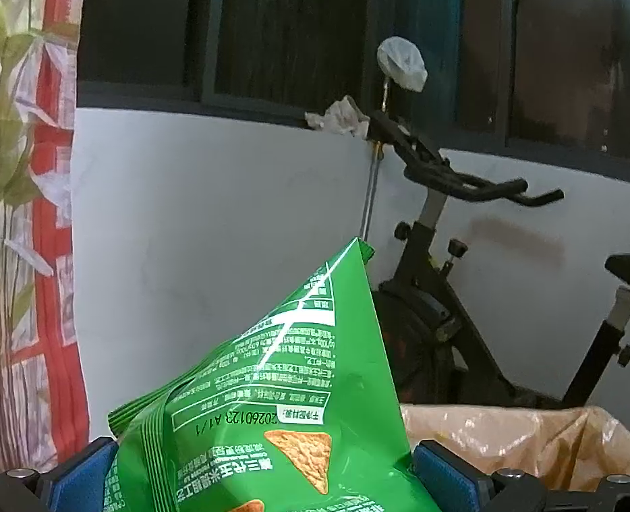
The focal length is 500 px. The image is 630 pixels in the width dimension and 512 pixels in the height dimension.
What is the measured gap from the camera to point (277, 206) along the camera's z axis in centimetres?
146.3

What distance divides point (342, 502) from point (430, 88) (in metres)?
1.852

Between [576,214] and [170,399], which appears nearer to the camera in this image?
[170,399]

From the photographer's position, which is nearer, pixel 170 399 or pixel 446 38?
pixel 170 399

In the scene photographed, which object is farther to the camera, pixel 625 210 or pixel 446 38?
pixel 446 38

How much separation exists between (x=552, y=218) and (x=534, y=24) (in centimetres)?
67.5

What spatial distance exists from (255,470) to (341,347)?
41 millimetres

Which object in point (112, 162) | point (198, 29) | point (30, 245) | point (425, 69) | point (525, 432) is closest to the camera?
point (525, 432)

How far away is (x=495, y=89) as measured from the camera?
1590mm

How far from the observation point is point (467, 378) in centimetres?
128.6

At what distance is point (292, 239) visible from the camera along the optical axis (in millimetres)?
1525

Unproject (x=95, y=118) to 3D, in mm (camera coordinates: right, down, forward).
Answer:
(-466, -313, 996)

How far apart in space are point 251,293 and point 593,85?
1.233 m

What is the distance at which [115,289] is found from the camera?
1099 mm

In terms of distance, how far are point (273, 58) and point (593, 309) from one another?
4.026ft

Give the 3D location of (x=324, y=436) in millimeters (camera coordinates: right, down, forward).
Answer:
(3, 43, 115)

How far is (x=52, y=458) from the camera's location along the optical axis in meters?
0.670

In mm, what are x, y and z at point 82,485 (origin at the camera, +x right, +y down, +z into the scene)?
(-56, 55, 104)

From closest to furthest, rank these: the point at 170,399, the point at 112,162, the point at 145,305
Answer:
1. the point at 170,399
2. the point at 112,162
3. the point at 145,305

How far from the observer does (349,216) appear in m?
1.704

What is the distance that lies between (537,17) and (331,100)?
79.3cm

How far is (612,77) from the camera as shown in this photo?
1255 mm

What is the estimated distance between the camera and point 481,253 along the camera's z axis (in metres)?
1.509
